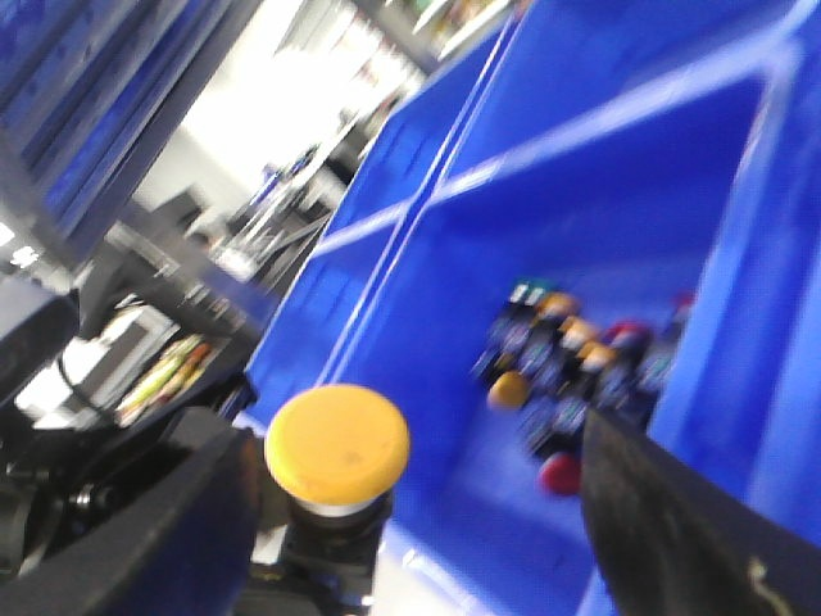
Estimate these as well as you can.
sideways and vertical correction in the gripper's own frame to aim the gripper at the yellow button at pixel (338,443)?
2.2 centimetres to the left / 2.7 centimetres down

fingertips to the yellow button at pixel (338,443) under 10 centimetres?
Yes

